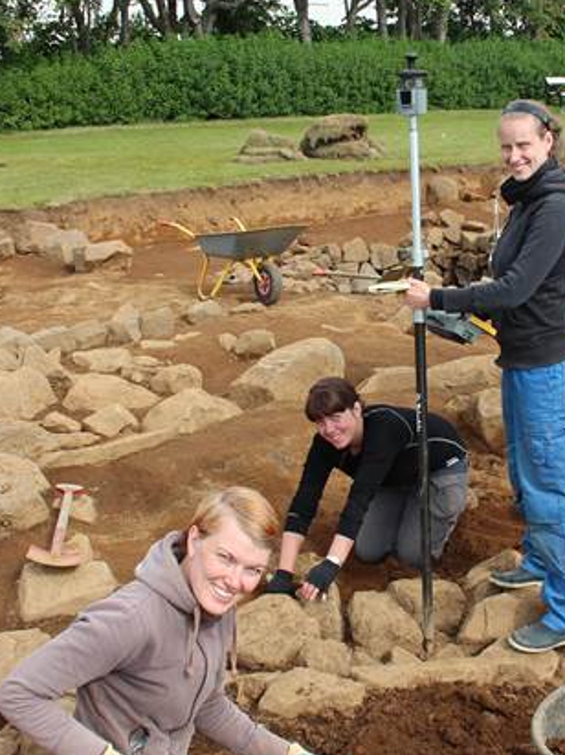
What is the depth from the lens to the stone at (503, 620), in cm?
453.1
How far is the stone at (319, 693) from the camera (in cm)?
411.7
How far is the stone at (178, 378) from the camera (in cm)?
761.7
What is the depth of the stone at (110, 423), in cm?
677.3
